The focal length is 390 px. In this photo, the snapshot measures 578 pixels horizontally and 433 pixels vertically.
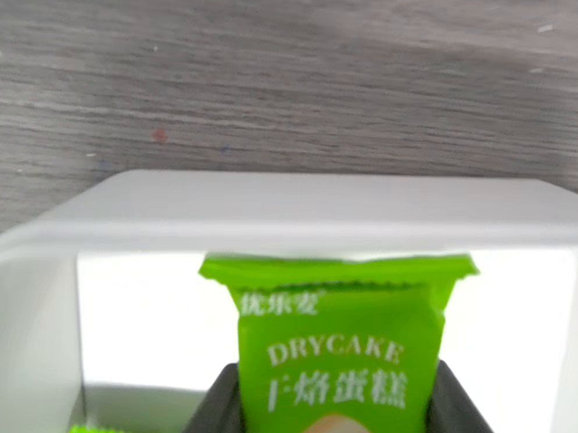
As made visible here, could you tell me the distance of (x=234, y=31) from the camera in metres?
0.123

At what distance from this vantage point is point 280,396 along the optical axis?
7.3 cm

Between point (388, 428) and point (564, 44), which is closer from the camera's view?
point (388, 428)

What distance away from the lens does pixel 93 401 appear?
146 mm

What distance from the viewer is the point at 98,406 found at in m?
0.147

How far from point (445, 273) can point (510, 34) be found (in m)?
0.104

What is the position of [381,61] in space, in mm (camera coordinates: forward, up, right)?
(128, 51, 32)

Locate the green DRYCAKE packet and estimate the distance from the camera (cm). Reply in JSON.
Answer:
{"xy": [338, 311], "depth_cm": 7.1}

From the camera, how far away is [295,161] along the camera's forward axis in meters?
0.136

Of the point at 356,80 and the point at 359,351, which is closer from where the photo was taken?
the point at 359,351

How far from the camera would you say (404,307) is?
7.1cm

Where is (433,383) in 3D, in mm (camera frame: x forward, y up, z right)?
(72, -28, 26)

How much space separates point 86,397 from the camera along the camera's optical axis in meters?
0.146

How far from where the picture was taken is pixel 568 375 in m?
0.155

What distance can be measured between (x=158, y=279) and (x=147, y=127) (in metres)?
0.047

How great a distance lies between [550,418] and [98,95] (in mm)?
212
